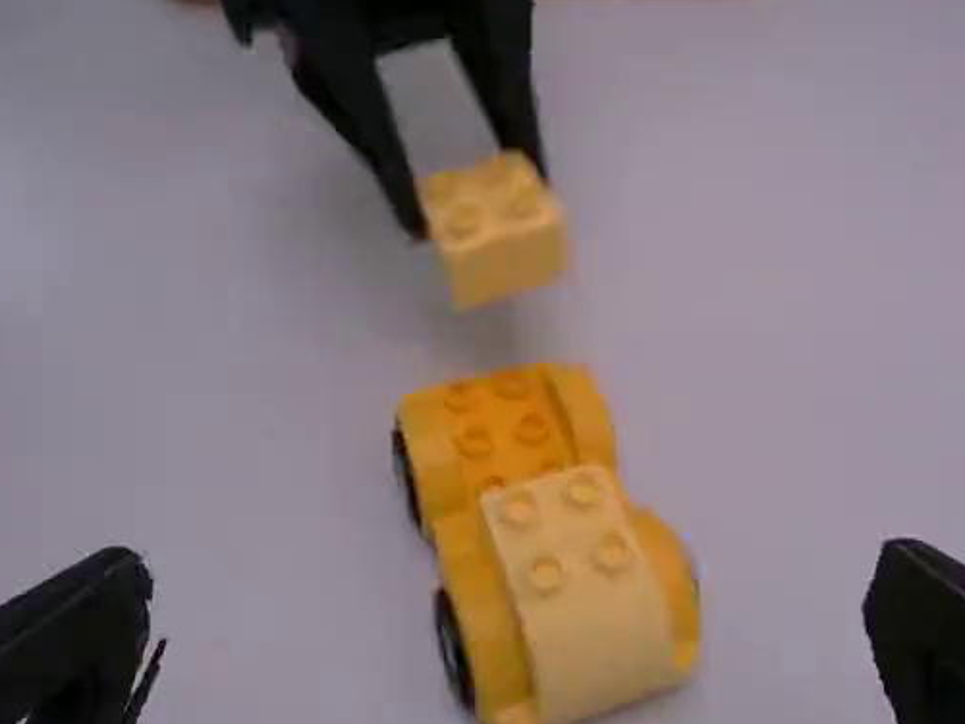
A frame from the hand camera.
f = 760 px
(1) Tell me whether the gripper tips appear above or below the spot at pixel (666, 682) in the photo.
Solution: above
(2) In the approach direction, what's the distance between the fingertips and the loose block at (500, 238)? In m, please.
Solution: 0.107
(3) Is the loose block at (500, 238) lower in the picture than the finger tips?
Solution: no
